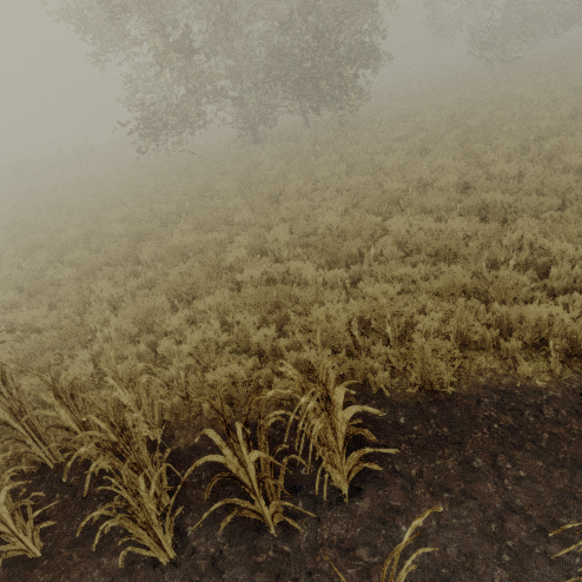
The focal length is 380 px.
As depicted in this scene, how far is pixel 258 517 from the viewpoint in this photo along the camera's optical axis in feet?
11.9

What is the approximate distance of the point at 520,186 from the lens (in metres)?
8.65

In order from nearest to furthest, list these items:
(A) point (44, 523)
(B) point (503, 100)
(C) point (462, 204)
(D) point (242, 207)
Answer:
(A) point (44, 523)
(C) point (462, 204)
(D) point (242, 207)
(B) point (503, 100)

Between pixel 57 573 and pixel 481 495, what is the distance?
13.4 feet

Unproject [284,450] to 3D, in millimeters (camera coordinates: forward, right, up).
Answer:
(4438, -72, -1783)

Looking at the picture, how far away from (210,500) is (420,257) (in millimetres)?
5014

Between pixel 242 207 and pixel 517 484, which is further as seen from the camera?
pixel 242 207

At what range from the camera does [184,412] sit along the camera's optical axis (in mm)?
5216

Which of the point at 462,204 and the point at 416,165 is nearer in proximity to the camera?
the point at 462,204

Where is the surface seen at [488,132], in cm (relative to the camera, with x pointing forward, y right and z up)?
(1226, 666, 538)

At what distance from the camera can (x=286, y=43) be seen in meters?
14.5

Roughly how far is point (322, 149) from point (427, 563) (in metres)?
14.9

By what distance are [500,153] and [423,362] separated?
884 centimetres

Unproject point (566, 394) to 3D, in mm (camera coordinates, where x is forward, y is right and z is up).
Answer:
(4271, 3051, -1122)

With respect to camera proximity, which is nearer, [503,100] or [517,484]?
[517,484]

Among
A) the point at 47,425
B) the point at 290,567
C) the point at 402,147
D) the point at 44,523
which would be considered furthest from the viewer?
the point at 402,147

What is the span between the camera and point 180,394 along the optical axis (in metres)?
5.10

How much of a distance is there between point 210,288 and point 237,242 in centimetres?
150

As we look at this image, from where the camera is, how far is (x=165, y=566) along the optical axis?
146 inches

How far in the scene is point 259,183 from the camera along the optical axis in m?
14.2

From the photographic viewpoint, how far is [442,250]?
647cm

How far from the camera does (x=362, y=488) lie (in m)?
3.91

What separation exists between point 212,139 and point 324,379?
2618cm
